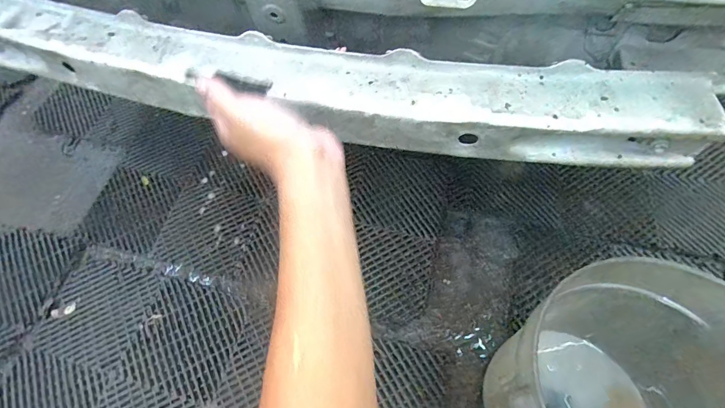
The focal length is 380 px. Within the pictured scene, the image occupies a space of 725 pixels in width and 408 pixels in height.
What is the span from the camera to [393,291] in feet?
2.60

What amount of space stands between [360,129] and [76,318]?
2.349ft

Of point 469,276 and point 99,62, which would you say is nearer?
point 99,62

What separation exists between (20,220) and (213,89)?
86.2 cm

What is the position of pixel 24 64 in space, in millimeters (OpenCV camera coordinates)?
(-482, -198, 519)

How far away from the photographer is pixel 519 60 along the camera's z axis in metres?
0.55

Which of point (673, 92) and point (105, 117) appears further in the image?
point (105, 117)

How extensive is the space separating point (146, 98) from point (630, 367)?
85.5cm

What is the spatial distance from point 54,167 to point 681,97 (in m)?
1.20

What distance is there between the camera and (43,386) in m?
0.67

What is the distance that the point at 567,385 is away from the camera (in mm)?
676

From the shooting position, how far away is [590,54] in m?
0.51

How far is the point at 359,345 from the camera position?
0.28m

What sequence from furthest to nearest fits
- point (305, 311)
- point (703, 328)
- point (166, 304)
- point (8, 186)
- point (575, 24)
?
1. point (8, 186)
2. point (166, 304)
3. point (703, 328)
4. point (575, 24)
5. point (305, 311)

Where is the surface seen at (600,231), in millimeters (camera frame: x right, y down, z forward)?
(518, 61, 876)

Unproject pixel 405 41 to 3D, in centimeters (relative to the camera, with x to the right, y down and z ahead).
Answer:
(5.9, -22.7, 54.5)

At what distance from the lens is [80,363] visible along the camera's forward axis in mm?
692

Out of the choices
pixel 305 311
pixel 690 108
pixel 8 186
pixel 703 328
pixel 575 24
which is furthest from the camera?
pixel 8 186

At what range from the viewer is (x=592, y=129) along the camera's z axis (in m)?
0.42

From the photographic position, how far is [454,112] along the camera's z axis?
0.42 meters

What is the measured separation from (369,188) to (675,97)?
54.7 centimetres

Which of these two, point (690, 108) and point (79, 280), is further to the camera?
point (79, 280)

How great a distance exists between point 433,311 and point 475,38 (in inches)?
20.03
